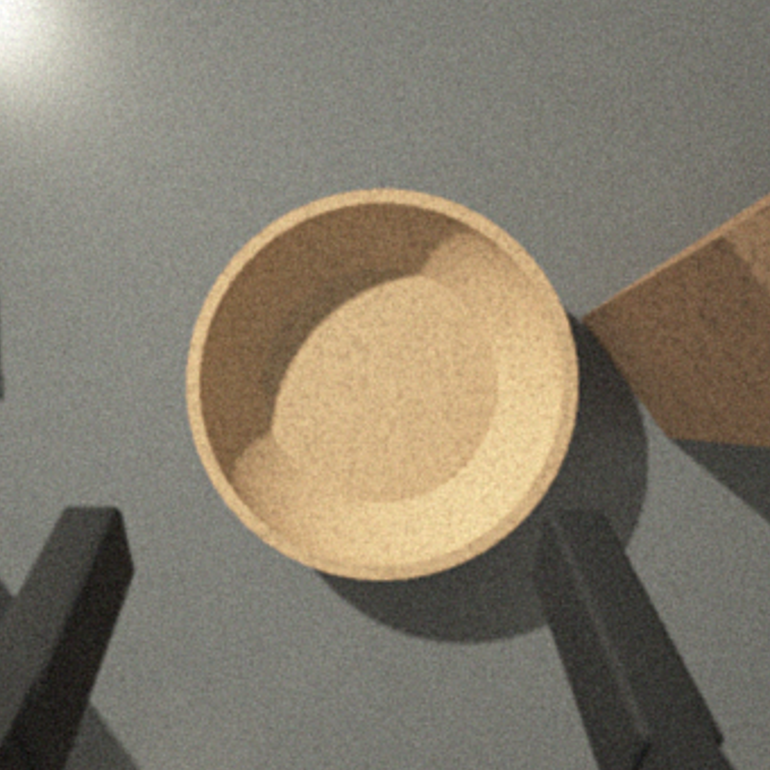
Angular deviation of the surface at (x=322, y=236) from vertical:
40°
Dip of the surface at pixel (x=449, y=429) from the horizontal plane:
0°
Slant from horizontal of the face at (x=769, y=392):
90°
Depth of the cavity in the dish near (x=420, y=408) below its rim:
0.016 m
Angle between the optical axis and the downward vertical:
4°
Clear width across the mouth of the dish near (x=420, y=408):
0.096 m
